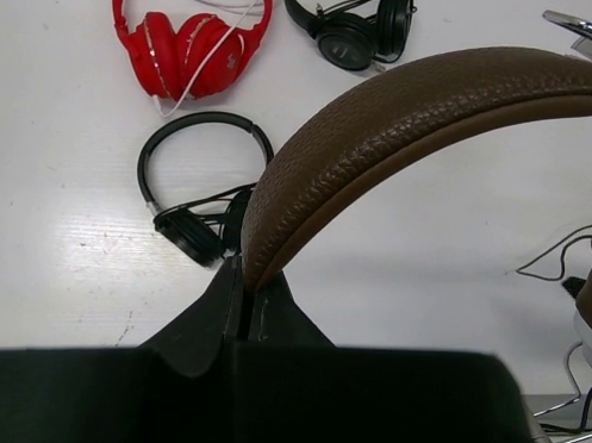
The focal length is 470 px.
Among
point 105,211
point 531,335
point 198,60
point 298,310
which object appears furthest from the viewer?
point 531,335

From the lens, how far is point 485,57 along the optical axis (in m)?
0.101

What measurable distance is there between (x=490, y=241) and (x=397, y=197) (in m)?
0.121

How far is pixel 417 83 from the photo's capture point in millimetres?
103

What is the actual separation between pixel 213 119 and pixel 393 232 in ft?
0.791

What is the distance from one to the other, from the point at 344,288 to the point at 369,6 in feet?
1.041

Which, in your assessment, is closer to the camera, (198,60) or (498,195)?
(198,60)

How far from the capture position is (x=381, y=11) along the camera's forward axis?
0.515 meters

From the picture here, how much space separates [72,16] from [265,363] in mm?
611

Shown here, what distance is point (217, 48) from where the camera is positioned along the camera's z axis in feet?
1.532

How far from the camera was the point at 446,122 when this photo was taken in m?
0.098

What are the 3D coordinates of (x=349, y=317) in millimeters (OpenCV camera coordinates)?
(59, 106, 524)

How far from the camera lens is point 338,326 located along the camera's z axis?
0.521 m

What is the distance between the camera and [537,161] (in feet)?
1.896

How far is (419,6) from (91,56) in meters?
0.403

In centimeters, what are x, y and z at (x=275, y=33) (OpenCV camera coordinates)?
(-2.5, -22.5, 55.7)

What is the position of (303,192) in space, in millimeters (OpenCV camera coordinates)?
(2, -7, 108)

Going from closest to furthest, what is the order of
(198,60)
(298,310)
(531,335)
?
(298,310) < (198,60) < (531,335)

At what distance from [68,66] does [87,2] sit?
8.1 cm

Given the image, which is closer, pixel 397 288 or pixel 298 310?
pixel 298 310

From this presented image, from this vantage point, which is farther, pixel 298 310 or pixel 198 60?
pixel 198 60

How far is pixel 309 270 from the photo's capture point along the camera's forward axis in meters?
0.525

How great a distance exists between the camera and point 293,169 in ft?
0.365
